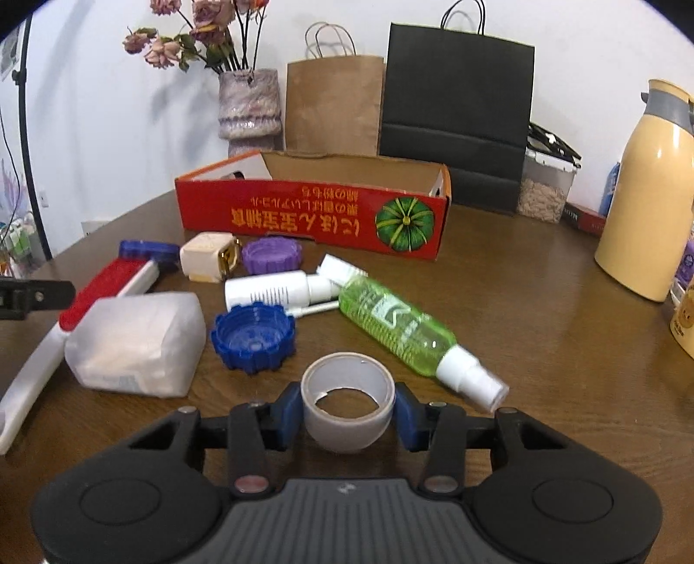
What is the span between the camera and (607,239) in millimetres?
344

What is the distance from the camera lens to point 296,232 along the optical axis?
344mm

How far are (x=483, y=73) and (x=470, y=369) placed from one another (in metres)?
0.505

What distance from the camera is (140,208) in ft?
1.596

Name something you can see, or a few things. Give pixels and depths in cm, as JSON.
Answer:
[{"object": "blue ribbed cap", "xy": [254, 339], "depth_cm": 19.8}, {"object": "small translucent cup", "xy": [348, 401], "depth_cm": 15.8}, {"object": "red cardboard box", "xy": [312, 216], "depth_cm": 32.8}, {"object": "frosted plastic container", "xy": [134, 342], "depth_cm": 15.0}, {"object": "green spray bottle", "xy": [397, 323], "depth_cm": 19.3}, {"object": "bench", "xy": [541, 329], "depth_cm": 24.0}]

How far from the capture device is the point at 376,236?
323mm

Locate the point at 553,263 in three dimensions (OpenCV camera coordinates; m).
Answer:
(0.263, -0.064, 0.351)

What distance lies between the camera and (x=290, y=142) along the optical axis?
1.959ft

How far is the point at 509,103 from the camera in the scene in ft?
1.317

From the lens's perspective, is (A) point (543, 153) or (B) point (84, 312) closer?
(B) point (84, 312)

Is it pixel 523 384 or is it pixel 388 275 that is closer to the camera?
pixel 523 384

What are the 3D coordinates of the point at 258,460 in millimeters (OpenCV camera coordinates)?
(-20, 33, 65)

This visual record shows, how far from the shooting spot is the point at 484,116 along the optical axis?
42.9 centimetres

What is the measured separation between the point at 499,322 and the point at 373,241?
153mm

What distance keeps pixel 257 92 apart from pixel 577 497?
0.680 metres

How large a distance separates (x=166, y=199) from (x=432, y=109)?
50.9 centimetres

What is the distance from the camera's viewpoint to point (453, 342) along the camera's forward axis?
18.0cm

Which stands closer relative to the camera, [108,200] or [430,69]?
[430,69]
